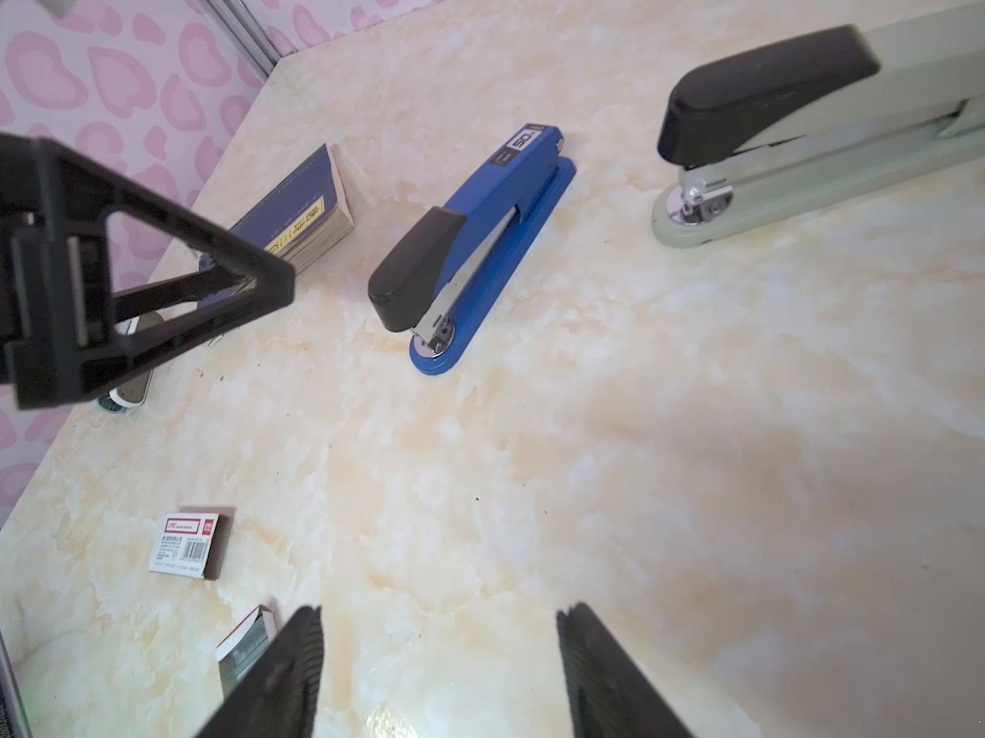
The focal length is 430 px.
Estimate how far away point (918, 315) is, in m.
0.162
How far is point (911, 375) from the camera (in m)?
0.157
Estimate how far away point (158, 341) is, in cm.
14.0
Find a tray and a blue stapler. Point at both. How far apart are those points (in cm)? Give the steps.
Tray: at (247, 640), depth ≈ 25.0 cm
Blue stapler: at (485, 244), depth ≈ 25.7 cm
Gap in the image plane ≈ 25.8 cm
Depth gap = 25.7 - 25.0 = 0.7 cm
Total distance = √(gap in the image plane² + depth gap²) = √(25.8² + 0.7²) = 25.8 cm
